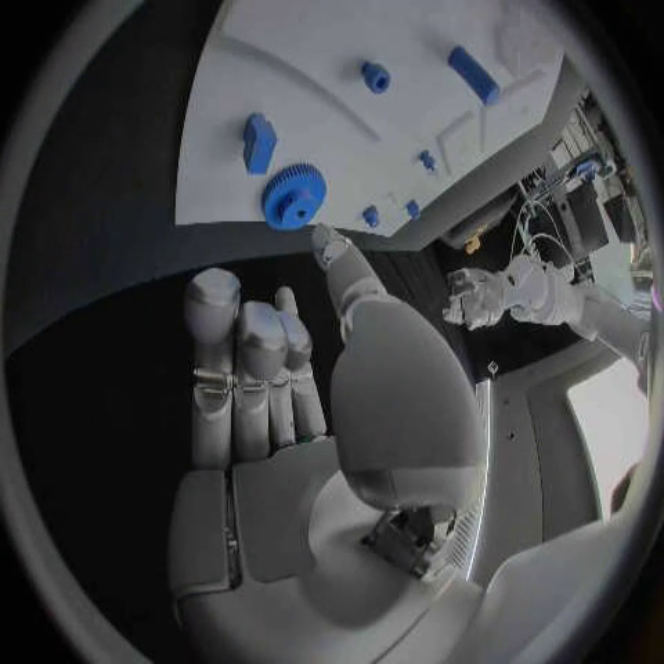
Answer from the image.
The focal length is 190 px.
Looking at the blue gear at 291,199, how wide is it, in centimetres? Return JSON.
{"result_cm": 5.7}
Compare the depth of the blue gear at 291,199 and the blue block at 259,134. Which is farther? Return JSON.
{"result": "blue gear"}
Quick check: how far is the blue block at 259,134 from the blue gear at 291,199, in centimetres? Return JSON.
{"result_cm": 6.6}
